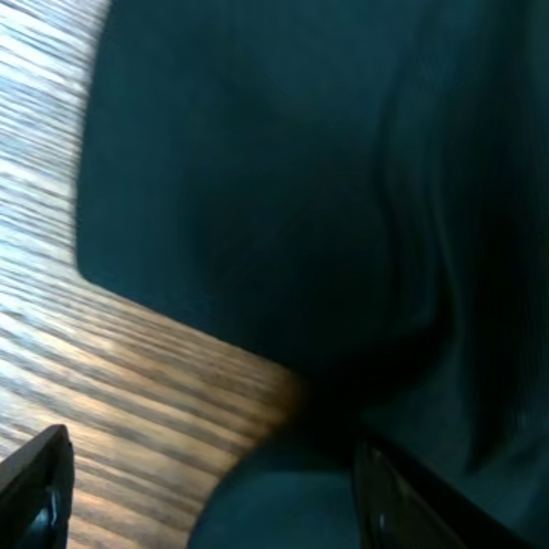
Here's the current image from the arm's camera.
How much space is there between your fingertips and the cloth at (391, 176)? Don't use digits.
seven centimetres
